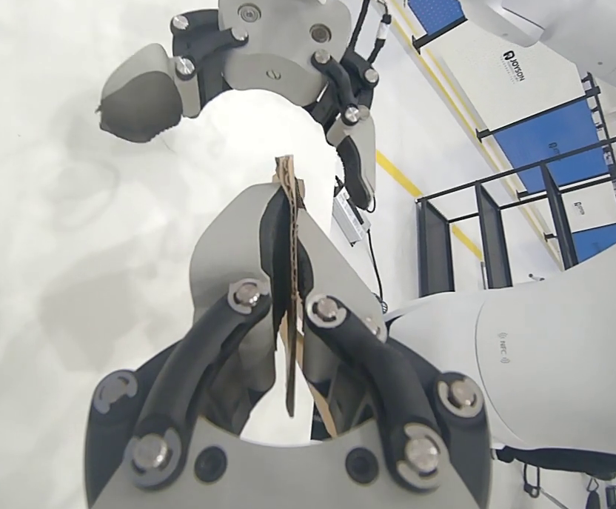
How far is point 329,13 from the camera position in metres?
0.176

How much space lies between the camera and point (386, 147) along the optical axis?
2228 mm

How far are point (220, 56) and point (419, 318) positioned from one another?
546mm

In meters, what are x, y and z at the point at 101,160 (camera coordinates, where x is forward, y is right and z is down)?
(0.313, -0.193, -0.087)

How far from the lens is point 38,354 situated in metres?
0.254

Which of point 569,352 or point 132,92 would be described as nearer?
point 132,92

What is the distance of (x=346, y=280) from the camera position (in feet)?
0.328

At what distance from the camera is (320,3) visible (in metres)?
0.173

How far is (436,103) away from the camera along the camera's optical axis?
3.160m

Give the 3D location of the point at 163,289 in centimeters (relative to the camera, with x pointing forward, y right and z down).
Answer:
(34.2, -14.0, 3.4)

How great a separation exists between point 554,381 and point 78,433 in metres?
0.482

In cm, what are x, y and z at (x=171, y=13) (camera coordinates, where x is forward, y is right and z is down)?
(40.1, -17.1, -30.1)

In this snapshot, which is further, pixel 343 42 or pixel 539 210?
pixel 539 210

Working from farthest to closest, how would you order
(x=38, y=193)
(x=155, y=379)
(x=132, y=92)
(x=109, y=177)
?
(x=109, y=177) > (x=38, y=193) > (x=132, y=92) > (x=155, y=379)

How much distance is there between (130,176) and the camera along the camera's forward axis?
1.094 feet

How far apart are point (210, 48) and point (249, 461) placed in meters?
0.169

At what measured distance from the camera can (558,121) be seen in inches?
138.63

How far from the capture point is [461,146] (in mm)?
3428

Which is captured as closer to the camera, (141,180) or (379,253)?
(141,180)

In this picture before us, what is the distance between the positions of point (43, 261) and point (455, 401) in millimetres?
305

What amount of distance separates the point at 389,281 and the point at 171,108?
6.065 feet

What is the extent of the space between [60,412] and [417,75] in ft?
11.092

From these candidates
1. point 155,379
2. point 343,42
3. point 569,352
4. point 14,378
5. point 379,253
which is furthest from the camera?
point 379,253
